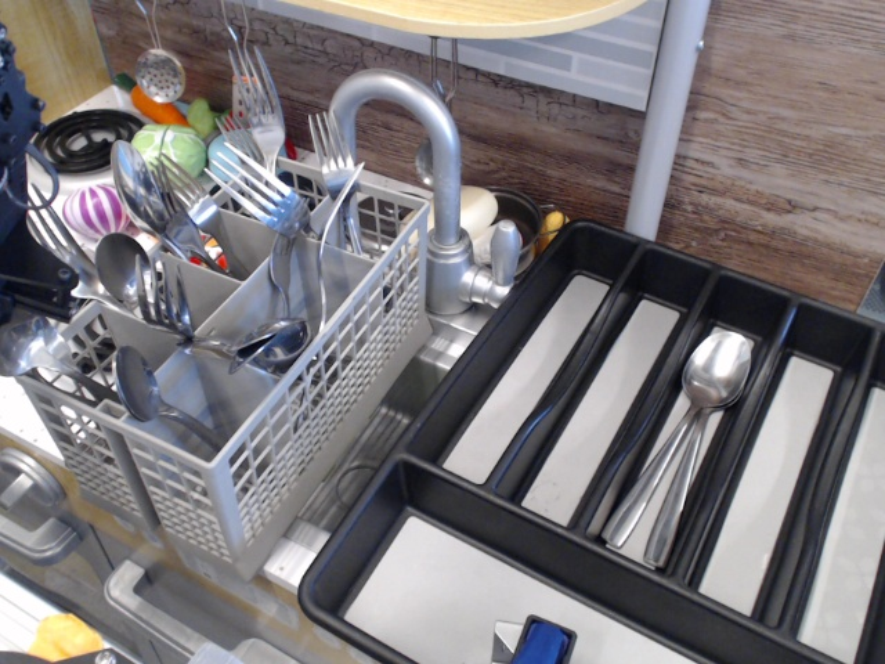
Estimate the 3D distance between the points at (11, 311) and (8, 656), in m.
0.211
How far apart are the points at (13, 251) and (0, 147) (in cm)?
6.9
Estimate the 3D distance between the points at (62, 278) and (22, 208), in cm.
4.3
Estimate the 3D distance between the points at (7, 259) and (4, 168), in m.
0.046
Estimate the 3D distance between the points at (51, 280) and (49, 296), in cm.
1.9
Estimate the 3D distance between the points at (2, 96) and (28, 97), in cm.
2.4
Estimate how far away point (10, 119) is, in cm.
32.1
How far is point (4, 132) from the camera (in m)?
0.320
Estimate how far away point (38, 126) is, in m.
0.350
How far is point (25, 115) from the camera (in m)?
0.333
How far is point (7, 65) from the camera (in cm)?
30.2
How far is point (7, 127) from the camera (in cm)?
32.1
